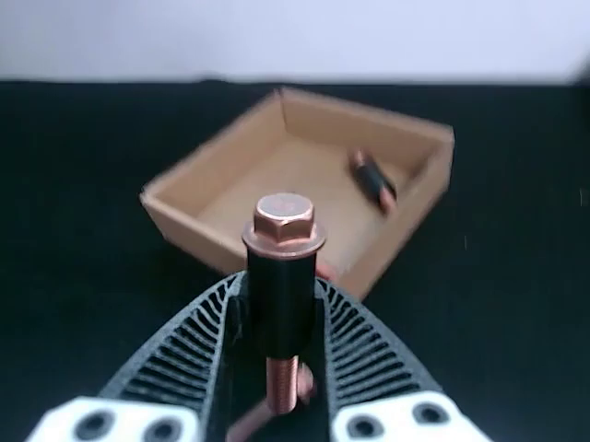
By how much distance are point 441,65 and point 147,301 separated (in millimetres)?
399

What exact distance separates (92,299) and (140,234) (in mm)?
64

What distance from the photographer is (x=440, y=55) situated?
0.47 m

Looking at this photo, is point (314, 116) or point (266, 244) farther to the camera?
point (314, 116)

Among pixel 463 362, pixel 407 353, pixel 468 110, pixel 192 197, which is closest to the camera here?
pixel 407 353

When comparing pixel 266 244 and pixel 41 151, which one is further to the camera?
pixel 41 151

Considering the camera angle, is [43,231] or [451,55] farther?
[451,55]

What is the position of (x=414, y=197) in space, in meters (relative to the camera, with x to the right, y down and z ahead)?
(0.077, -0.017, 0.295)

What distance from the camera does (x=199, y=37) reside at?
517 millimetres

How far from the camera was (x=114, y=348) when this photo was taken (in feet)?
0.84

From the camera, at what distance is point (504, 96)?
44.8cm

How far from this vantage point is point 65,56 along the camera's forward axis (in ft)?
1.91

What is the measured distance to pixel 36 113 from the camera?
0.55m

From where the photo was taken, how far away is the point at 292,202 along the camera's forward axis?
0.370 feet

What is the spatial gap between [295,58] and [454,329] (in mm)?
384

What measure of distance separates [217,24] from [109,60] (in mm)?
175

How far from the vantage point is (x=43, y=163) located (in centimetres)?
44.4

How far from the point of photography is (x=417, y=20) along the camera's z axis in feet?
1.47

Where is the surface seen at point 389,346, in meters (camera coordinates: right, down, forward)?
(0.019, 0.029, 0.096)

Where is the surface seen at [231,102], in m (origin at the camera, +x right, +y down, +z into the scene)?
(-0.087, -0.140, 0.490)

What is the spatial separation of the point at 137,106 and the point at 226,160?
229 mm

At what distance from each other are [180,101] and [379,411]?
19.60 inches

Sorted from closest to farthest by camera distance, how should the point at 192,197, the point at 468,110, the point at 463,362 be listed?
the point at 463,362 < the point at 192,197 < the point at 468,110
